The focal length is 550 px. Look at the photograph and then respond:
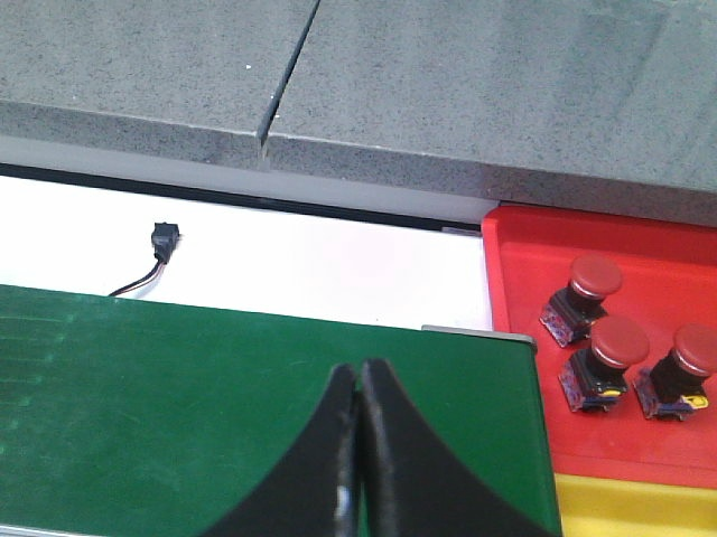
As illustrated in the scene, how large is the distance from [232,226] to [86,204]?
0.142 metres

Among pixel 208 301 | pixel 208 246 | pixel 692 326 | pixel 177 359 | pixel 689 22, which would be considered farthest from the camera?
pixel 689 22

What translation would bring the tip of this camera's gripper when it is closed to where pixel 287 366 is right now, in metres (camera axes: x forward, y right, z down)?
(0.231, -0.046, 0.038)

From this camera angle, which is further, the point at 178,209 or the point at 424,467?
the point at 178,209

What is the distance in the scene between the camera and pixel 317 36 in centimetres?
60.2

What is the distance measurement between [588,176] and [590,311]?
0.117m

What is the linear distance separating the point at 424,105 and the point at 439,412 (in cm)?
30.3

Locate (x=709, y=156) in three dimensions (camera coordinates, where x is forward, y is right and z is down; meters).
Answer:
(0.499, 0.318, -0.089)

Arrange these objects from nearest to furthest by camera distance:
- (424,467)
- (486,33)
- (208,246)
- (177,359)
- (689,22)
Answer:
1. (424,467)
2. (177,359)
3. (208,246)
4. (486,33)
5. (689,22)

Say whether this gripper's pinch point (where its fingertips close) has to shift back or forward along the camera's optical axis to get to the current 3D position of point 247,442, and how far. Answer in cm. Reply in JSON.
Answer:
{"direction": "forward", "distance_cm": 19.7}

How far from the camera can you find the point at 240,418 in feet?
1.057

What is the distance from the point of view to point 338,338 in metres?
0.364

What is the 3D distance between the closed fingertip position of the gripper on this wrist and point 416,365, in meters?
0.244

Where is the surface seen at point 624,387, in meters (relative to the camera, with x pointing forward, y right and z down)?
(0.384, 0.186, 0.091)

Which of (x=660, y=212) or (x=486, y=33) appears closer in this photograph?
(x=660, y=212)

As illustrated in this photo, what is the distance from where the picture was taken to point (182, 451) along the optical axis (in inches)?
12.08

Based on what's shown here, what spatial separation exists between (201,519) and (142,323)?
132mm

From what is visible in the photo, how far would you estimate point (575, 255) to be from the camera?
525 millimetres

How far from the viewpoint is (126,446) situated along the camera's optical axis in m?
0.306

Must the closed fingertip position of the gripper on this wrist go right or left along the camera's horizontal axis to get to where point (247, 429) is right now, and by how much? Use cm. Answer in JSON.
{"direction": "left", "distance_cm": 6.5}

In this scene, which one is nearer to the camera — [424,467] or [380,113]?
[424,467]

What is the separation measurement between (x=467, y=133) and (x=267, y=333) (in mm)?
263

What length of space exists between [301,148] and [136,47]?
220 mm

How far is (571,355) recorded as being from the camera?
411 mm

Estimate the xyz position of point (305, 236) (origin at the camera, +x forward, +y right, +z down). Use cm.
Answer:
(52.4, -4.7, -1.8)

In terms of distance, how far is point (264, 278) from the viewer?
0.486 meters

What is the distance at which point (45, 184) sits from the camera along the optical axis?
0.547 meters
